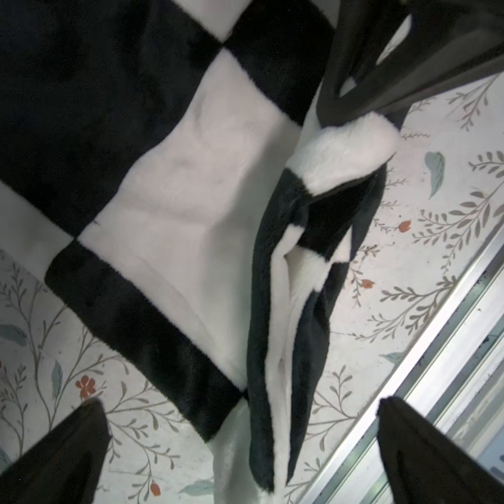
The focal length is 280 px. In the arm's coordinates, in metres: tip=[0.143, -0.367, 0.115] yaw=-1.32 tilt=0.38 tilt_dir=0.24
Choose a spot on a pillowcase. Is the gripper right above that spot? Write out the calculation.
Pillowcase: at (186, 197)
Spot straight below the gripper: (237, 316)
Error right in the picture ≈ -0.033 m
Error up in the picture ≈ 0.074 m
Picture right, in the arm's axes = (cos(yaw), sin(yaw)) = (cos(-1.32), sin(-1.32)) = (0.248, -0.969)
Picture up, in the arm's axes = (-sin(yaw), cos(yaw)) = (0.969, 0.248)
Move = error right × picture right + error up × picture up = -0.033 × (0.248, -0.969) + 0.074 × (0.969, 0.248) = (0.064, 0.050) m
New position = tip + move = (0.143, -0.367) + (0.064, 0.050) = (0.207, -0.317) m
Distance to move = √(0.064² + 0.050²) = 0.081 m
Lined up (within 0.02 m)? 0.081 ≥ 0.02, so no
